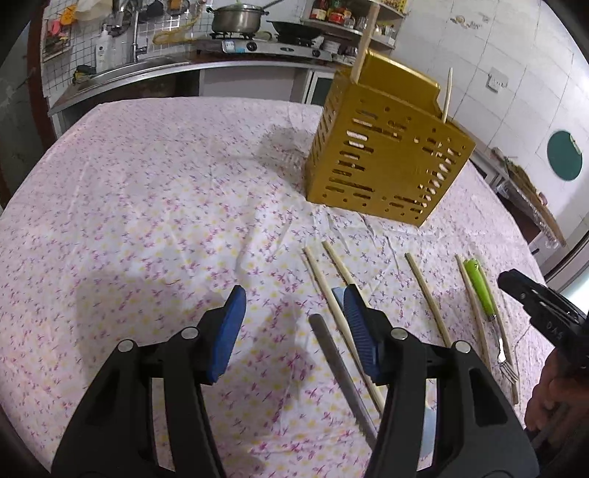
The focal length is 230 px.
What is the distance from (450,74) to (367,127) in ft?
0.581

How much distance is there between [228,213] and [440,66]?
6.014ft

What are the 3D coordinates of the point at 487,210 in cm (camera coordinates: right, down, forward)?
(41.4, -5.2, 35.4)

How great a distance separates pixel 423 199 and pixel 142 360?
10.69 inches

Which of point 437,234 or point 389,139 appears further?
point 437,234

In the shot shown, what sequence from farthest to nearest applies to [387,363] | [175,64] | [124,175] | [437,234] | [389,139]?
[175,64], [437,234], [124,175], [389,139], [387,363]

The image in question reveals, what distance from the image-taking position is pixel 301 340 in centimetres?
14.3

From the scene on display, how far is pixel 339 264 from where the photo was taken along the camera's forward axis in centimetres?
18.8

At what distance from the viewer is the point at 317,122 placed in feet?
1.200

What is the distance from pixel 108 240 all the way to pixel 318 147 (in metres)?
0.218

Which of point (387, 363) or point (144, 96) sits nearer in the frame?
point (387, 363)

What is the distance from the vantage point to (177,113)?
0.992ft

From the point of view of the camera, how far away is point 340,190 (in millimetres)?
223

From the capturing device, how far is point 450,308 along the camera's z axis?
7.31 inches

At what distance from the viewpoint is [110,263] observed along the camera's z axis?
0.137 m

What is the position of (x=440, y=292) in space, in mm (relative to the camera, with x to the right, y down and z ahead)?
(151, 60, 195)

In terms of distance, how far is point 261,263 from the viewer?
174mm

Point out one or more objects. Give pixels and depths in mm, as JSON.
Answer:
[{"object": "table", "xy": [147, 205], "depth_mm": 179}, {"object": "knife", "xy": [339, 364], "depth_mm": 137}, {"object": "yellow perforated utensil holder", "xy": [387, 155], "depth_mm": 187}, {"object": "green-handled fork", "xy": [482, 291], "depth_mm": 203}]
